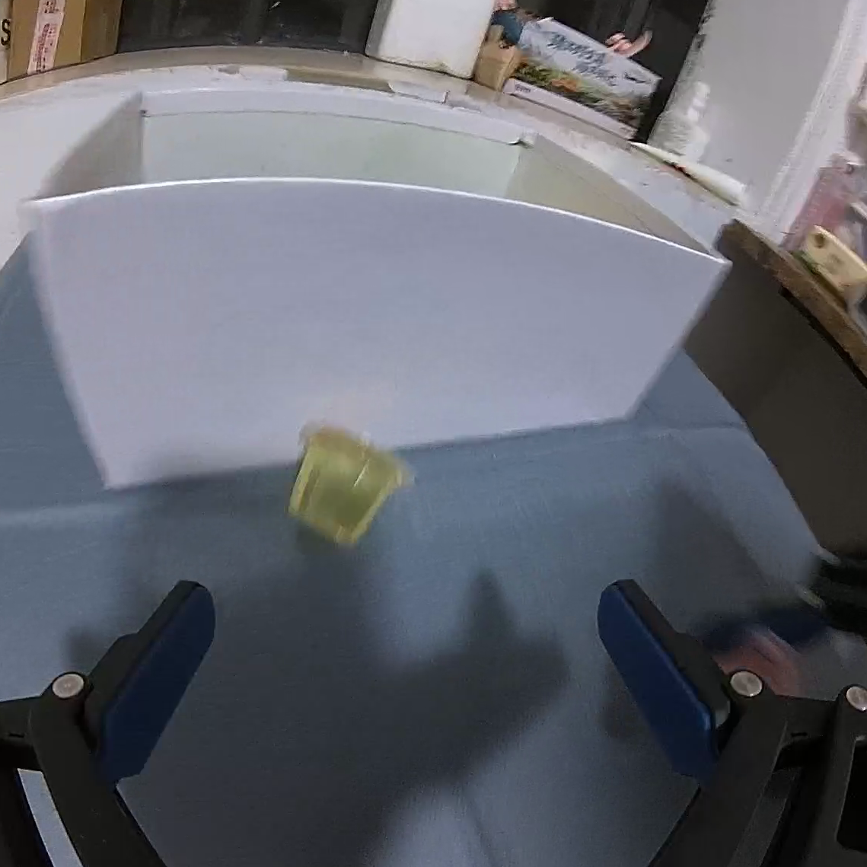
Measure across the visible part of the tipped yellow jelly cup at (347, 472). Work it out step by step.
True size: about 4.0 cm
Opposite edges: (317, 533), (365, 439)
Size in the image = sqrt((365 - 317)^2 + (533 - 439)^2) = 106 px
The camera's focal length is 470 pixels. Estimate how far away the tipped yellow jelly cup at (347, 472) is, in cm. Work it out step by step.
Distance = focal length * true size / size in the image = 470 * 4.0 / 106 = 17.7 cm
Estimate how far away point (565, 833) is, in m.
0.12
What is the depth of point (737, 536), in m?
0.23
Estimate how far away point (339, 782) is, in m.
0.12
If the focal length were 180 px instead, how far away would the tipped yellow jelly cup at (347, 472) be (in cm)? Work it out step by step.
Distance = focal length * true size / size in the image = 180 * 4.0 / 106 = 6.8 cm
